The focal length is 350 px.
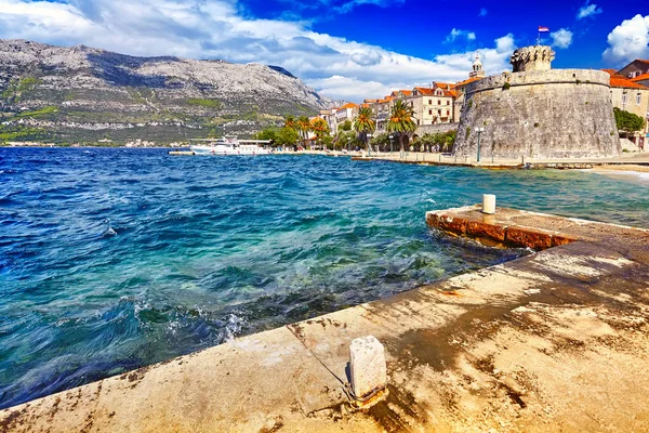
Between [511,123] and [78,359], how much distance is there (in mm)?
39194

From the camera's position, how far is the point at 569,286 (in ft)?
15.0

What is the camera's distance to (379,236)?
1006cm

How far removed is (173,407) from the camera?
8.59ft

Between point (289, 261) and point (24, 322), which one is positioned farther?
point (289, 261)

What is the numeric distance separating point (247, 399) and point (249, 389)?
12 centimetres

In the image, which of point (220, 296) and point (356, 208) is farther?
point (356, 208)

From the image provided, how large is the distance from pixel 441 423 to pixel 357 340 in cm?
76

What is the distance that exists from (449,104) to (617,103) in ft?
92.3

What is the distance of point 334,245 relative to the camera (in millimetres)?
9219

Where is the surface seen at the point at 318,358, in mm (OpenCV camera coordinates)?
(-53, 1277, 3150)

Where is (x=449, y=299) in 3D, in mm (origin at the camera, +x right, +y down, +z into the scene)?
(1522, 1008, 4273)

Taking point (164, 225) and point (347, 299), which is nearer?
point (347, 299)

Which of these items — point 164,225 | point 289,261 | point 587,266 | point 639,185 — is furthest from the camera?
point 639,185

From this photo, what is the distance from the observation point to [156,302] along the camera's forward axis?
237 inches

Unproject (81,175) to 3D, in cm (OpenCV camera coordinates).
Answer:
(-2217, -370, 3203)

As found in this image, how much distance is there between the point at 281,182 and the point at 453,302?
21.6 metres

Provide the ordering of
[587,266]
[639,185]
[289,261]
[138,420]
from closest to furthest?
1. [138,420]
2. [587,266]
3. [289,261]
4. [639,185]

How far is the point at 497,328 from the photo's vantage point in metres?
3.53

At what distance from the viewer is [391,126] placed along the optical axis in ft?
198

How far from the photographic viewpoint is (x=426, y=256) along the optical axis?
8.10 metres

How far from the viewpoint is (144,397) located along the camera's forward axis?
274 cm

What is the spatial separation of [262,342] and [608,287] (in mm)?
4388
